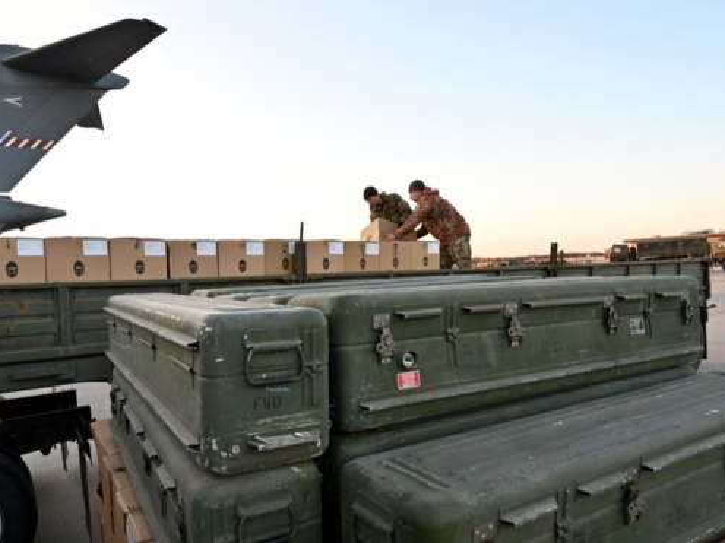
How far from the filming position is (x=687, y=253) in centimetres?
3748

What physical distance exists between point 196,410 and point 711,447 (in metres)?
2.28

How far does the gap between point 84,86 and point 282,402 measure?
660 cm

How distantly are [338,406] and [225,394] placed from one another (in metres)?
0.51

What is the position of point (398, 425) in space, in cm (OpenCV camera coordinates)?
(15, 66, 231)

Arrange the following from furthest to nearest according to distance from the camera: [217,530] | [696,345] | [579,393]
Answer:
[696,345]
[579,393]
[217,530]

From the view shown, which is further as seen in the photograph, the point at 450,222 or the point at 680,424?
the point at 450,222

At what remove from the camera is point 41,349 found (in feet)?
12.9

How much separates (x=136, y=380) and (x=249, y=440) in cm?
139

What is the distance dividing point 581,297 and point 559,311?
168 millimetres

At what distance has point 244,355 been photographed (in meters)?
1.82

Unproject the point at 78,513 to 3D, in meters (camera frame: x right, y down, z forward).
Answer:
(-2.49, 2.12, 4.50)

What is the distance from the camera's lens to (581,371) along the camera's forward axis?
287cm

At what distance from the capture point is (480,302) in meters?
2.47

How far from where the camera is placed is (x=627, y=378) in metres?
3.22

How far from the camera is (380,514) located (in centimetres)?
180

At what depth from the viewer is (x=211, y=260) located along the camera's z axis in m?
5.02

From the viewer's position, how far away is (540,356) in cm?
272

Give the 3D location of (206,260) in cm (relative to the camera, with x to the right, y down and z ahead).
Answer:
(-149, -10, 500)

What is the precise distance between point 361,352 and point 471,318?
603 millimetres

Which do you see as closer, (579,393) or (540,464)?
(540,464)

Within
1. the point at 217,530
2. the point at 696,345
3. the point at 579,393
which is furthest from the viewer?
the point at 696,345

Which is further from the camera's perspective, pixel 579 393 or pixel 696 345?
pixel 696 345
